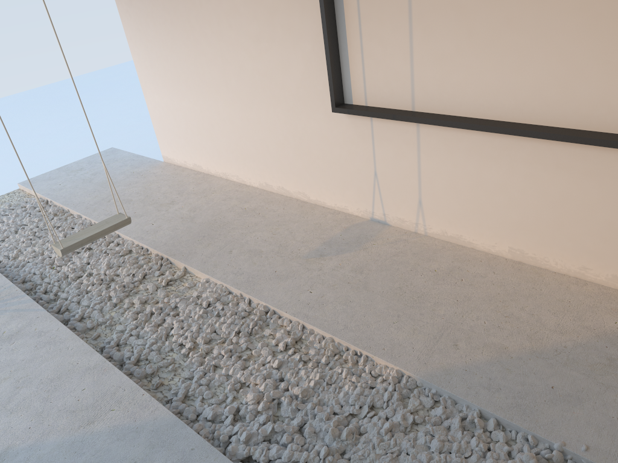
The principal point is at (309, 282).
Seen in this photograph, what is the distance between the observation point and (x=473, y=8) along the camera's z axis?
2465 mm

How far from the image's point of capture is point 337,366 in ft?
8.28

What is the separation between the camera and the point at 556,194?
264 centimetres

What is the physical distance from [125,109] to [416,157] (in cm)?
882

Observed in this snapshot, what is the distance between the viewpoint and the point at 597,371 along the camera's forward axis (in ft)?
7.33

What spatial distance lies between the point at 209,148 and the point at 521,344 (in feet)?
10.5

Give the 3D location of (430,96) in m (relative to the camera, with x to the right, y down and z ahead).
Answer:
(0.65, -0.99, 2.84)

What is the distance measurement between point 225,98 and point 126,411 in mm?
2664

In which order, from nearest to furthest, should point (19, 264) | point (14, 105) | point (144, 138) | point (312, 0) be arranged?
point (312, 0)
point (19, 264)
point (144, 138)
point (14, 105)

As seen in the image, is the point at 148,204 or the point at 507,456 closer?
the point at 507,456

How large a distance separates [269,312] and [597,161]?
177 cm

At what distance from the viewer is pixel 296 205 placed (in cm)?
401

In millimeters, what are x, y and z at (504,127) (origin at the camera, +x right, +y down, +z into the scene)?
(935, -740, 2551)

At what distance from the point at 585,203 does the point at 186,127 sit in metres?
3.36

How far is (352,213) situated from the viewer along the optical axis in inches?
147

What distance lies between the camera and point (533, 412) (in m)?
2.10

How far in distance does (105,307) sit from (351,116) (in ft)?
6.29

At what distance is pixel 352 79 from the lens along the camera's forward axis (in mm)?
3149

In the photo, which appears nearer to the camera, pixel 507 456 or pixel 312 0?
pixel 507 456

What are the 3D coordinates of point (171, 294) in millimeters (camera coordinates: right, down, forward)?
(-852, 79, 3305)

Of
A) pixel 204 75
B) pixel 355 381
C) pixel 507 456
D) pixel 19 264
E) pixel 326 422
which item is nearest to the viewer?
pixel 507 456

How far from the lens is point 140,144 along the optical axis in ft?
27.2

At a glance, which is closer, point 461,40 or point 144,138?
point 461,40
